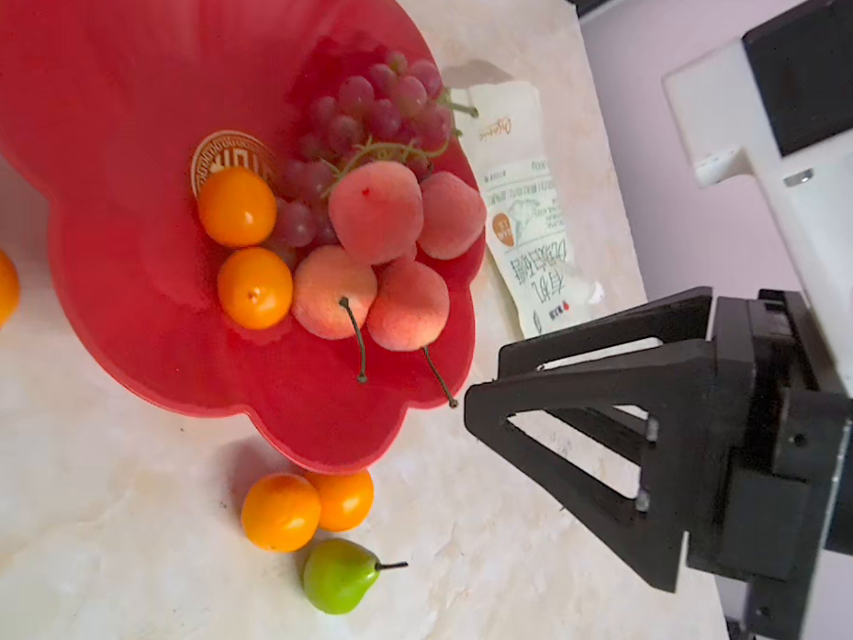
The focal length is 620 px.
**What distance is there between the red flower-shaped fruit bowl seen at (x=158, y=23) and the orange ball seen at (x=281, y=510), in inches? Return JSON.**
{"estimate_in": 8.0}

**With the gripper opened to 2.3 in, will the orange ball seen at (x=281, y=510) fit between the fingers? Return JSON.**
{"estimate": true}

**Depth estimate for the red flower-shaped fruit bowl, please. Use inches. Return JSON.**
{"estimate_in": 10.7}

